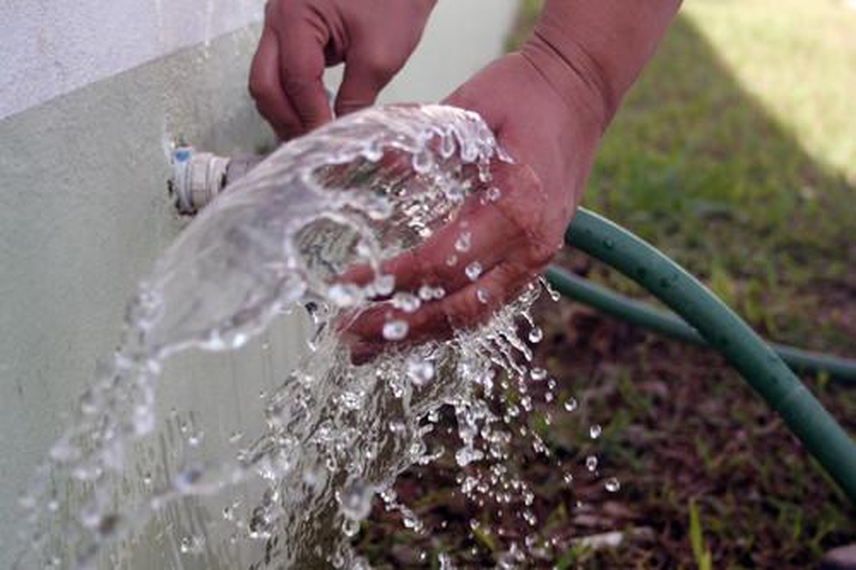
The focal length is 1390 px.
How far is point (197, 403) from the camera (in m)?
0.701
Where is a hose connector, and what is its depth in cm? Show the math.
Location: (204, 177)
Edges: (172, 190), (259, 156)
Apparent size = sqrt((259 - 172)^2 + (190 - 156)^2) = 93 px
True size: about 4.5 cm
Distance from the camera = focal length * true size / apparent size = 1390 * 4.5 / 93 = 67.3 cm
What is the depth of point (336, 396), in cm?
68.9
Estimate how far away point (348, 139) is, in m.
0.534
